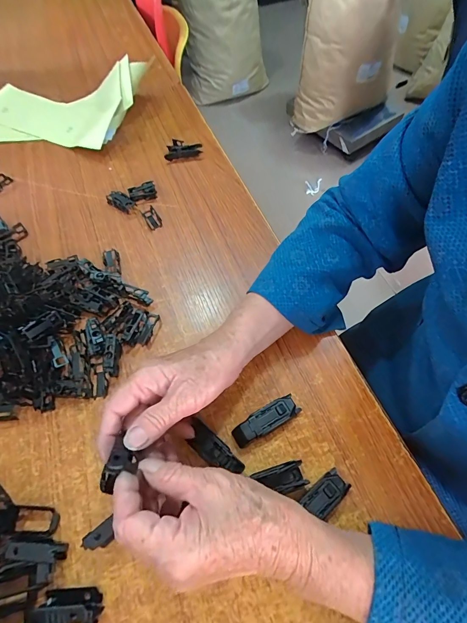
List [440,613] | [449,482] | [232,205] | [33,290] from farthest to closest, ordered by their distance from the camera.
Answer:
[232,205], [33,290], [449,482], [440,613]

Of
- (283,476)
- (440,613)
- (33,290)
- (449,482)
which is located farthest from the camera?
(33,290)

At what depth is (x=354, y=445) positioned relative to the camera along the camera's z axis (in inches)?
12.20

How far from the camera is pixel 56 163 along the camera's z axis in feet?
1.84

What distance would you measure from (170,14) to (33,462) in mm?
1000

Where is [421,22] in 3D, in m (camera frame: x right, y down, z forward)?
(0.749, -1.153, 1.330)

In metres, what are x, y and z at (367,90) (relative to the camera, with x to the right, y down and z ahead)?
(0.462, -0.763, 1.152)

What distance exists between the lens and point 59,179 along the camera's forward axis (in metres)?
0.53

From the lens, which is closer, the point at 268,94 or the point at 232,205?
the point at 232,205

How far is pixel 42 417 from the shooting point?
1.128 ft

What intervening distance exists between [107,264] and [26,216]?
167 millimetres

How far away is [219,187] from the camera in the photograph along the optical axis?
1.621ft

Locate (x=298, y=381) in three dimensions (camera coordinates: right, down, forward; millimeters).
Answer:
(68, 73, 346)

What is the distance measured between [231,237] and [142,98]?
358 millimetres

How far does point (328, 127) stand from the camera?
4.121 feet

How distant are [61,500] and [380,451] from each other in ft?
0.96

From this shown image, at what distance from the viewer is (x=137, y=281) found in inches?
16.58

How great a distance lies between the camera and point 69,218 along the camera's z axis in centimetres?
48.6

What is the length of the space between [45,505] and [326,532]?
246 mm

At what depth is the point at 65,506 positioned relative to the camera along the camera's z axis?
300mm

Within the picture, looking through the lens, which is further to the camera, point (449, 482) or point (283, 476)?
point (449, 482)

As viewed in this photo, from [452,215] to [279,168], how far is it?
1.68 metres
